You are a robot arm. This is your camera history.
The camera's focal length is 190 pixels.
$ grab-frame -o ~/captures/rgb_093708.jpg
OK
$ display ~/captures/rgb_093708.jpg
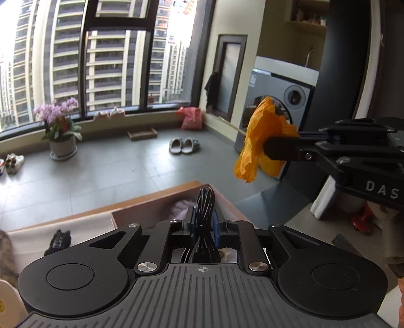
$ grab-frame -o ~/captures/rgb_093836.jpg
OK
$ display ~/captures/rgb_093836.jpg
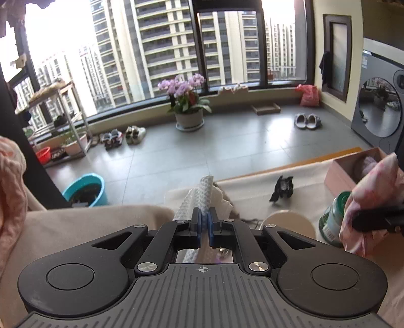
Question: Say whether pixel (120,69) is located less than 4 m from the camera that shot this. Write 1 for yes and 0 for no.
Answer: 1

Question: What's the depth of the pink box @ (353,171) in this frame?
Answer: 0.35 m.

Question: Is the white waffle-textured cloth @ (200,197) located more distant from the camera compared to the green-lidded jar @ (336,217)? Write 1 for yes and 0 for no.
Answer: 0

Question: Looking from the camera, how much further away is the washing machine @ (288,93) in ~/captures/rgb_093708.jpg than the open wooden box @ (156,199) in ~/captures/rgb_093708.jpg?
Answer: 0.94 m.

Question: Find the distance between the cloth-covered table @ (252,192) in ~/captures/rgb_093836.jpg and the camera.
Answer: 0.40 m.

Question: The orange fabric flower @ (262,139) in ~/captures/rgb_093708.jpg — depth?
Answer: 0.15 m.

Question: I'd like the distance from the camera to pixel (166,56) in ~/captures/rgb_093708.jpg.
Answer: 1.84 m.

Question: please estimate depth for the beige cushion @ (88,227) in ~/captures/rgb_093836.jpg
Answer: 0.20 m.

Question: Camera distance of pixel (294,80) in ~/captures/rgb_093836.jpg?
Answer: 2.00 m.

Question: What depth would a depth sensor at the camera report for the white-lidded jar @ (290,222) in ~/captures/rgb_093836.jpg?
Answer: 0.22 m.

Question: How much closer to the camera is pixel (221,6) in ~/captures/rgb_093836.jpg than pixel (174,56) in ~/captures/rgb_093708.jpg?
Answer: 0.53 m.

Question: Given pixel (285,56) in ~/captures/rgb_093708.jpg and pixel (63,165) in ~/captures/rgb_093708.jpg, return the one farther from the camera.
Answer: Pixel (285,56) in ~/captures/rgb_093708.jpg.

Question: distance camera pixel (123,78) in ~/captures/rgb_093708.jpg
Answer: 1.71 m.

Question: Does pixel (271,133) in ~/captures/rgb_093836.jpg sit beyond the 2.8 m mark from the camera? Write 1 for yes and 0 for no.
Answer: 0

